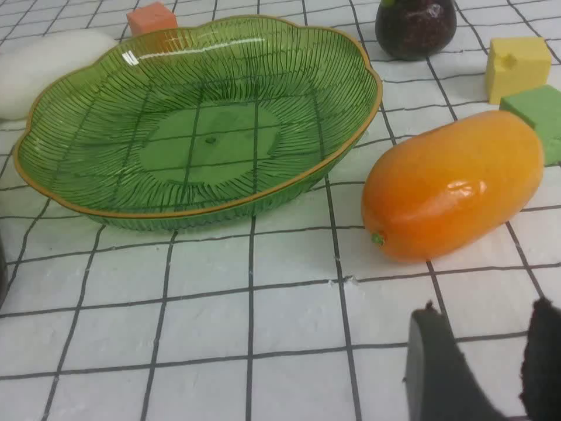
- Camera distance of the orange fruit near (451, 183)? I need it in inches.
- It's about 9.8 in away.
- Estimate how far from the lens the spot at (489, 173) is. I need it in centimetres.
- 25.6 cm.
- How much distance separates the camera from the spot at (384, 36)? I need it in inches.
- Roughly 17.1 in.
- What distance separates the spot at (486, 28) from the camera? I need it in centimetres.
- I'd estimate 47.0 cm.
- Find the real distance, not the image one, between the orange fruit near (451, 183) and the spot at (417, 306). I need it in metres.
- Around 0.062 m, point to point.
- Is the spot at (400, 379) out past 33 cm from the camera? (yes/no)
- no
